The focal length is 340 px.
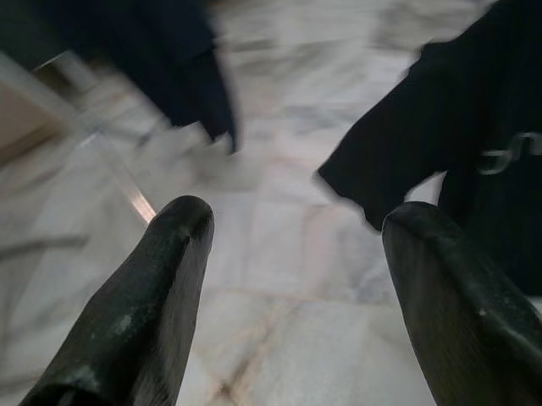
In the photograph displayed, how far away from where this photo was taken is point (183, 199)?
0.313 feet

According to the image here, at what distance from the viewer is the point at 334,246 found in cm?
83.1

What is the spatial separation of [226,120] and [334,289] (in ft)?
1.574

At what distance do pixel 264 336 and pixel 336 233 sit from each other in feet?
0.972

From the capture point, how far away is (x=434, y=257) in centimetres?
7.1

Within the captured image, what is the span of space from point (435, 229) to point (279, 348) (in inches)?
29.29

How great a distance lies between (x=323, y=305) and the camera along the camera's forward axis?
0.772 metres

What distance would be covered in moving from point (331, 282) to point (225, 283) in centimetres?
26.6

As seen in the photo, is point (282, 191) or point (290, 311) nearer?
point (290, 311)

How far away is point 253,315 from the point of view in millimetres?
805

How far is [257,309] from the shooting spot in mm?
809

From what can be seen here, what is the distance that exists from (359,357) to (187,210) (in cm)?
71.6

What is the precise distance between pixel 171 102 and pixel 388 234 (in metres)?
0.819

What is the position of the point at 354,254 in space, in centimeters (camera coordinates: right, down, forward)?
(19.2, 11.8, 80.8)

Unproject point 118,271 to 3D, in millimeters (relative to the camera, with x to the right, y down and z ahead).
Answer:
(-30, 13, 65)

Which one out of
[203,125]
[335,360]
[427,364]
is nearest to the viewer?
[427,364]

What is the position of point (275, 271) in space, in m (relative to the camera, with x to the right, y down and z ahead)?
(0.007, 0.165, 0.844)

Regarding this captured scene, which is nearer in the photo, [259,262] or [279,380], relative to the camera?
[279,380]

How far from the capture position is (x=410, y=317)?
0.087m

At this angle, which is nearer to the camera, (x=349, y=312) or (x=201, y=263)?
(x=201, y=263)

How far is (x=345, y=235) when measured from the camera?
2.740 ft

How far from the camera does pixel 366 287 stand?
2.511ft

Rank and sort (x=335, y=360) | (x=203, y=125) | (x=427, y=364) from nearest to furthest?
(x=427, y=364)
(x=335, y=360)
(x=203, y=125)
